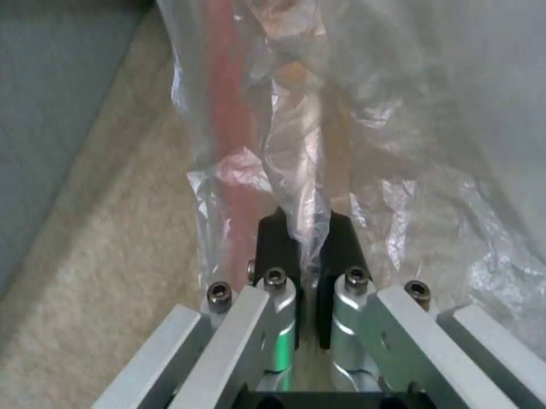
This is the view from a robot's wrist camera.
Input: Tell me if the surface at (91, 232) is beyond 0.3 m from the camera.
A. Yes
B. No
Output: A
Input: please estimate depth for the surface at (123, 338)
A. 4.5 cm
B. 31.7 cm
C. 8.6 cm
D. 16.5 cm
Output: B
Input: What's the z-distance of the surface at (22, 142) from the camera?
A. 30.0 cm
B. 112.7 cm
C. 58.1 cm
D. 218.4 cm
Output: A
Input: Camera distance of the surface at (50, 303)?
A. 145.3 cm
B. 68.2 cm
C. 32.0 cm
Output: C
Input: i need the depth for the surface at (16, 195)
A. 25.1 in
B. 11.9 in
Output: B
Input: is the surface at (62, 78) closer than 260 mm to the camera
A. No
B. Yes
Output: A
